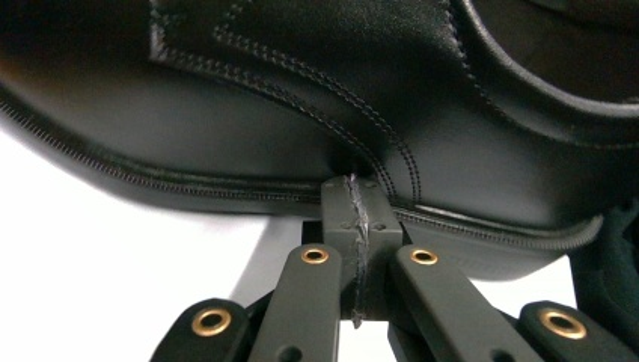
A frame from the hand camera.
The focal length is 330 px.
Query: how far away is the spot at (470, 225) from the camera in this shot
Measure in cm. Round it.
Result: around 12 centimeters
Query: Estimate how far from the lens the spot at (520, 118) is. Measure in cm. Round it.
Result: around 10 centimeters
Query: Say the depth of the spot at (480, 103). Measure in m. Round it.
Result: around 0.10 meters
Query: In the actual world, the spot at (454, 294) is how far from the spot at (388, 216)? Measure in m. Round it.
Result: around 0.03 meters
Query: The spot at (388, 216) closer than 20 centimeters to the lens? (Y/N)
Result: Y
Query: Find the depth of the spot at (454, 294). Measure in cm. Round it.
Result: around 6 centimeters
